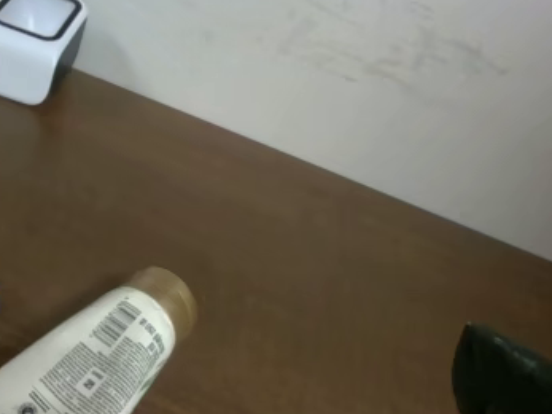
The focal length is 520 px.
left or right of the gripper, the barcode @ <113, 328>? left
would 7.6 inches of forward travel leave the gripper short of the barcode @ <113, 328>
Answer yes or no. no
